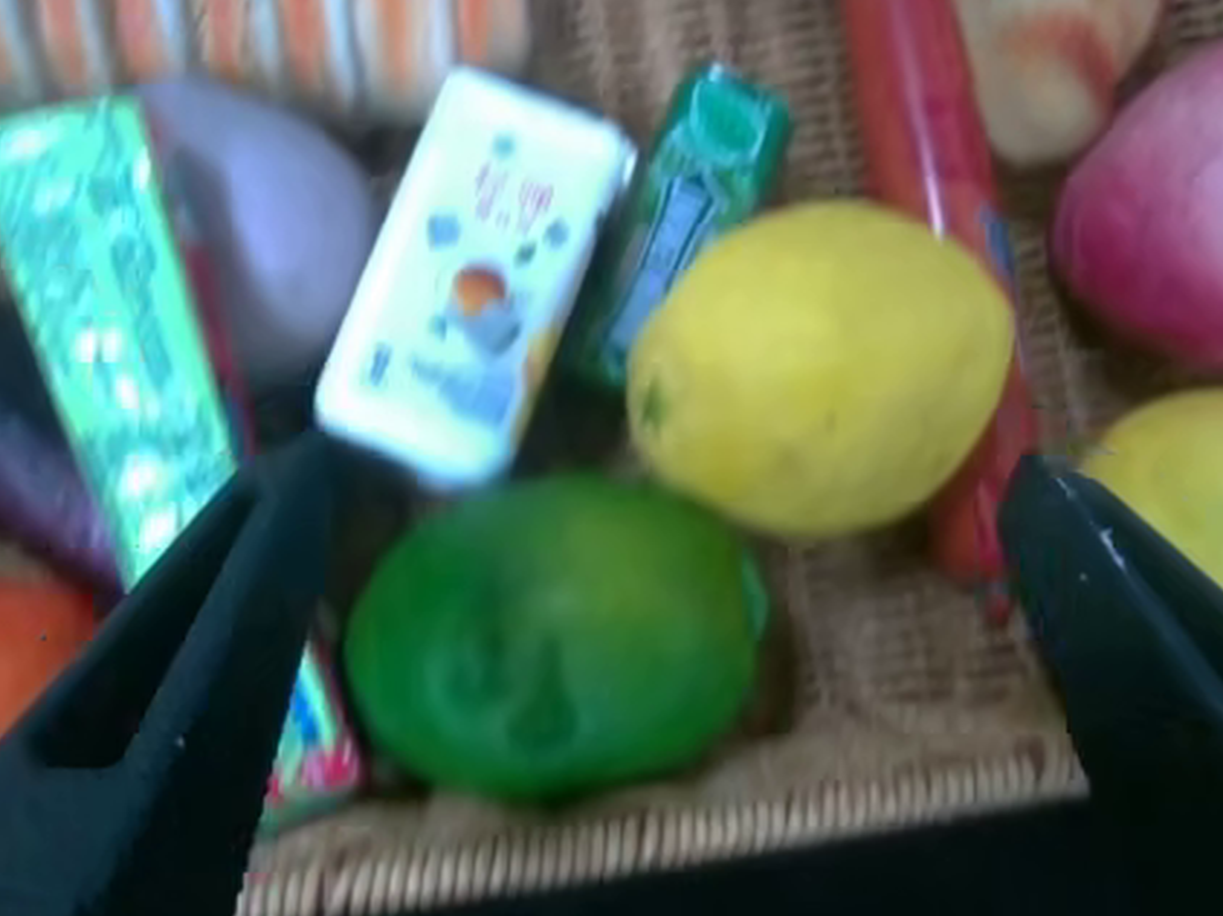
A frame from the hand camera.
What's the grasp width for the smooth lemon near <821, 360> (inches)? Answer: roughly 2.6 inches
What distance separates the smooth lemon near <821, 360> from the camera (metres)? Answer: roughly 0.168 metres
